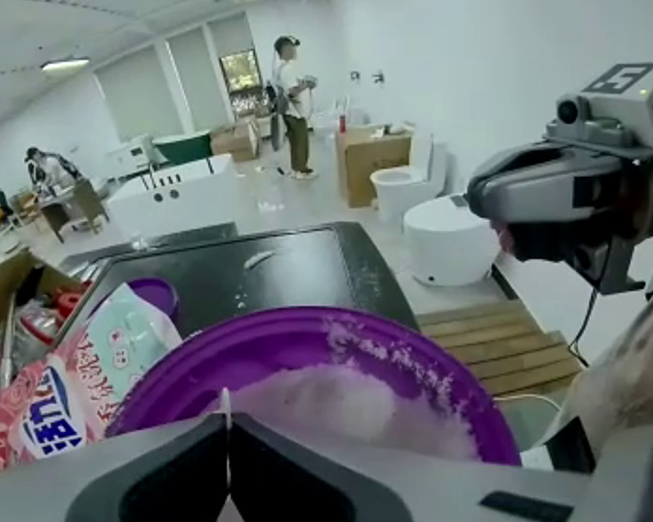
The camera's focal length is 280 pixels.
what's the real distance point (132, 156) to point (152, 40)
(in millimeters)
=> 2260
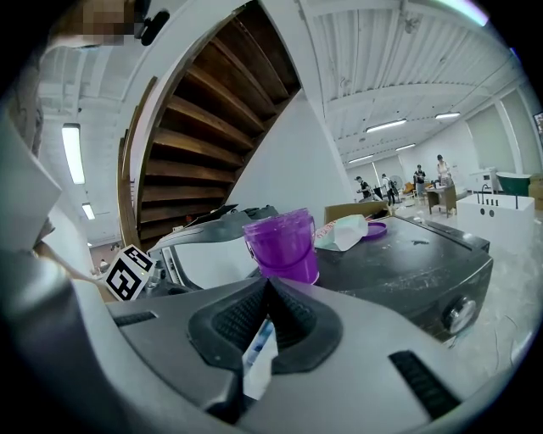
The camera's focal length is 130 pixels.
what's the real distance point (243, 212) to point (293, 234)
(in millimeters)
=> 561
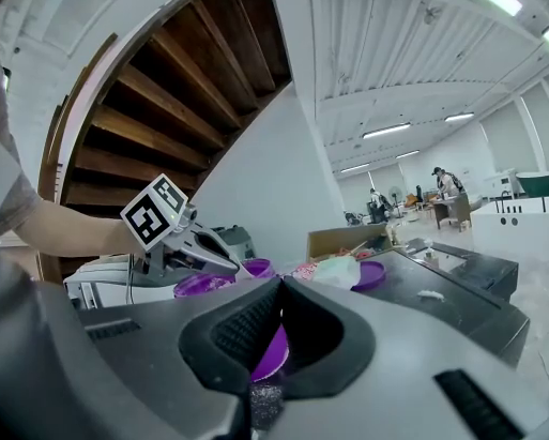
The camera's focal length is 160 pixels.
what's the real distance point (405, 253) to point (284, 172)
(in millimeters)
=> 1291
